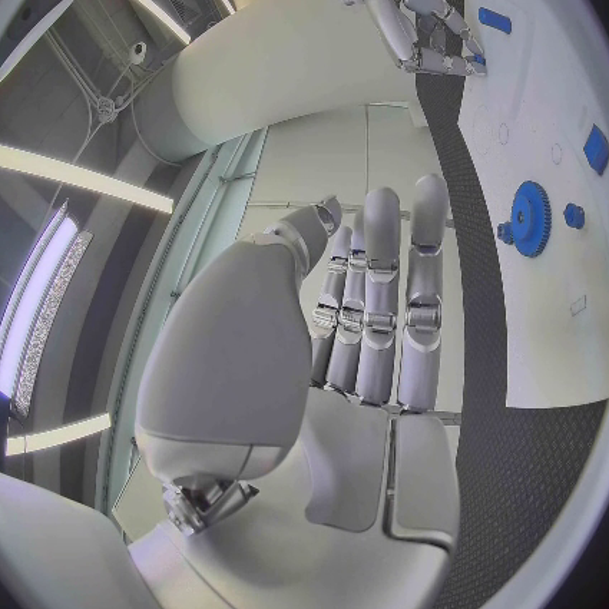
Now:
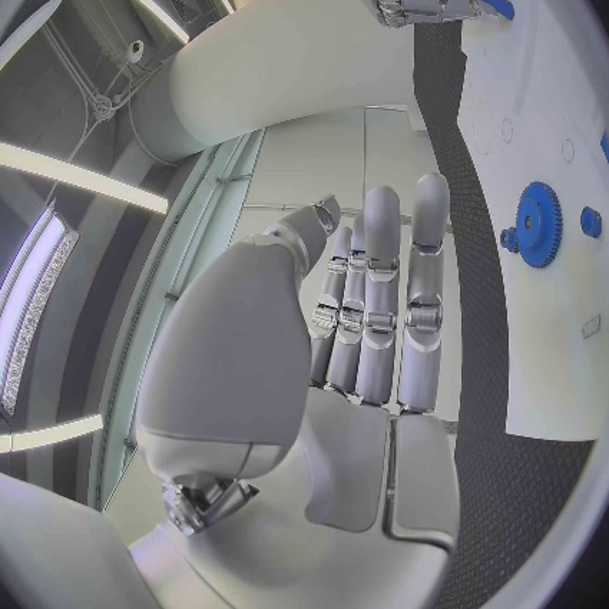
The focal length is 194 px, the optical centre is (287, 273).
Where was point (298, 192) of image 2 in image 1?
[302, 190]
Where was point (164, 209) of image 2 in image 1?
[169, 209]
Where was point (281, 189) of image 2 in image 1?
[285, 187]
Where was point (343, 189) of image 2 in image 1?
[346, 186]
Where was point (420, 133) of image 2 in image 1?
[422, 130]
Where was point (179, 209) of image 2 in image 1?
[184, 209]
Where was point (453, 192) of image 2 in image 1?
[454, 189]
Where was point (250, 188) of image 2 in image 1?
[254, 186]
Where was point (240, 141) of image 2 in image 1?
[242, 139]
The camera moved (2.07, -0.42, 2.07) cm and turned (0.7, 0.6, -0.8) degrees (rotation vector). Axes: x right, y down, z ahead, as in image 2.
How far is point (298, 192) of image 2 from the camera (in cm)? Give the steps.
Match in image 1: (302, 190)
Lens distortion: too large to triangulate
Depth ~ 125.0 cm
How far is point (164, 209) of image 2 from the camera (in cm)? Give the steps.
Match in image 1: (169, 209)
Lens distortion: too large to triangulate
Depth ~ 119.8 cm
